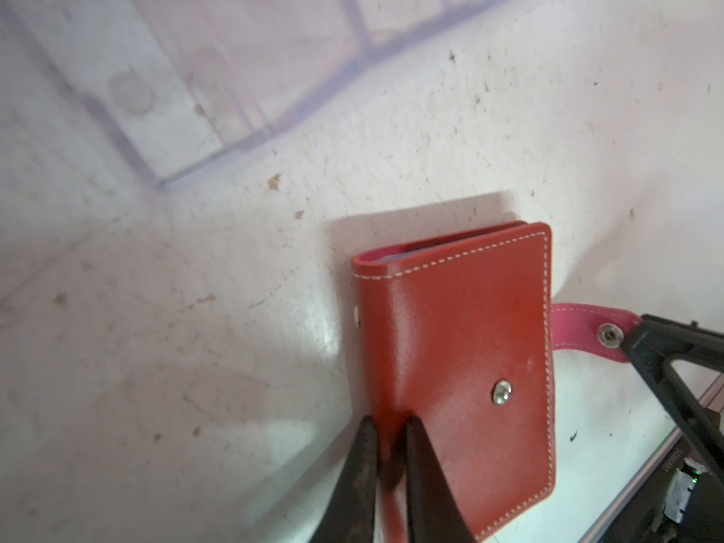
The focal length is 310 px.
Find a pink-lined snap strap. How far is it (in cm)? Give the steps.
Location: (577, 329)
Opposite edges: (588, 353), (597, 306)
Apparent size = √((597 − 588)² + (353 − 306)²) = 48 px
Real size ≈ 1.9 cm
Depth = focal length × real size ÷ apparent size = 310 × 1.9 ÷ 48 = 12.3 cm
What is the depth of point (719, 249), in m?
0.269
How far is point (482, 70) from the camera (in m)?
0.107
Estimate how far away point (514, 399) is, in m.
0.110
